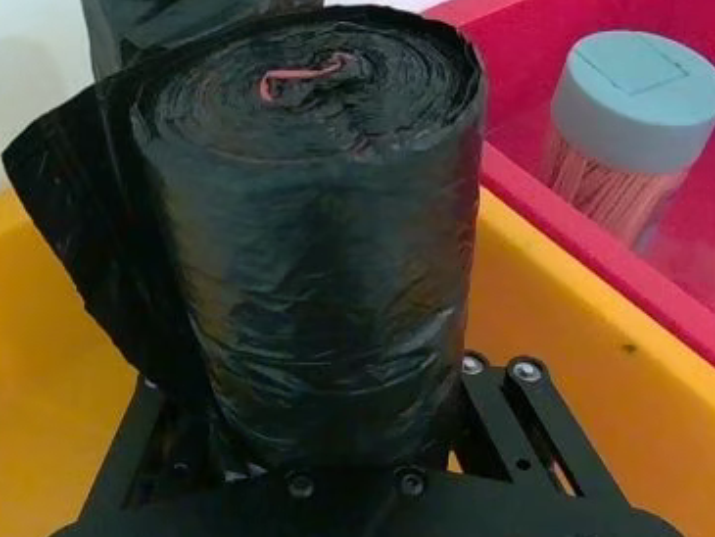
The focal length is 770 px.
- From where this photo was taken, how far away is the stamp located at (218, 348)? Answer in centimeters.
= can't see any stamp
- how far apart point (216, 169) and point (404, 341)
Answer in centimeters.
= 3.9
